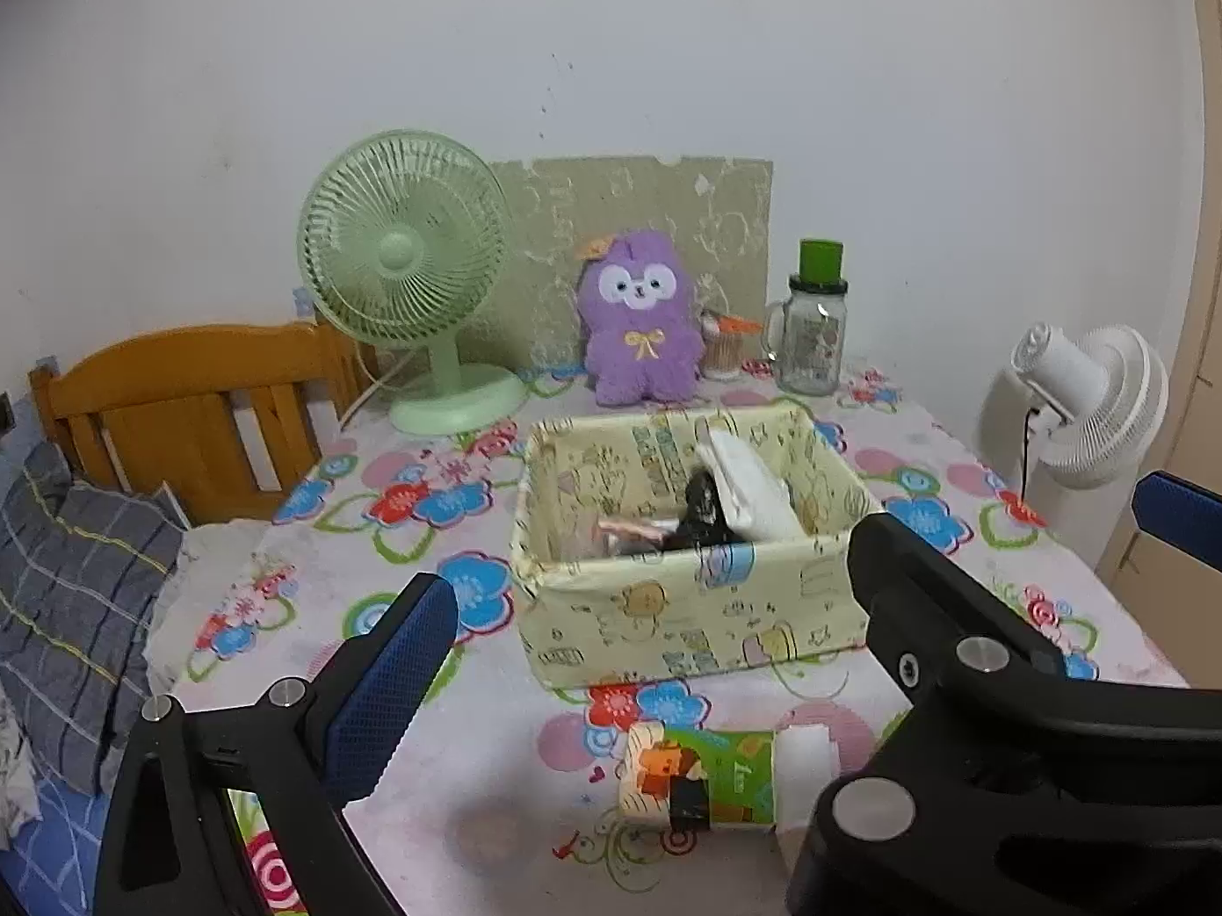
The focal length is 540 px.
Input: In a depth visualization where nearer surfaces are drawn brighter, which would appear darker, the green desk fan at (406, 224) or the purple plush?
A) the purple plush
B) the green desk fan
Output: A)
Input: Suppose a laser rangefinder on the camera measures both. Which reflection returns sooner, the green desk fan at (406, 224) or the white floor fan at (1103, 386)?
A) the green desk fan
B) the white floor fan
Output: A)
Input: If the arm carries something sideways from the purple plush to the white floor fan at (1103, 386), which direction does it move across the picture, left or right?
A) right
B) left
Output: A)
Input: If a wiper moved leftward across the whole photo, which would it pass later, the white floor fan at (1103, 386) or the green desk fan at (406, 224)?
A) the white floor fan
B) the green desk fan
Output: B)
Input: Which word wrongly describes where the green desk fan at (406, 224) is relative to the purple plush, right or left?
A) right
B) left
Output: A)
